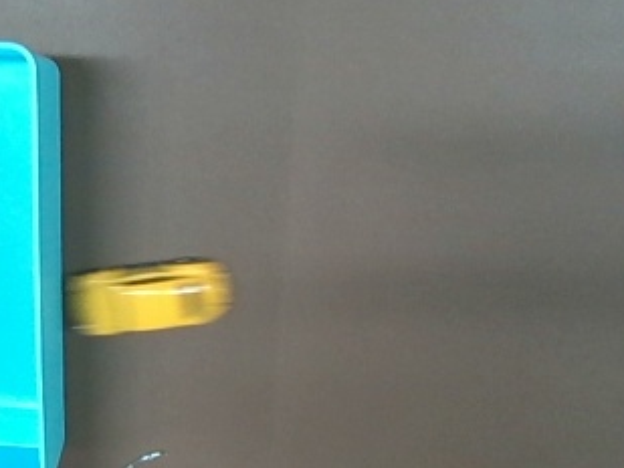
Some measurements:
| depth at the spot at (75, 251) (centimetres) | 56 |
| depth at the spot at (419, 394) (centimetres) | 61 |
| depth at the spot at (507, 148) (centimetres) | 57 |
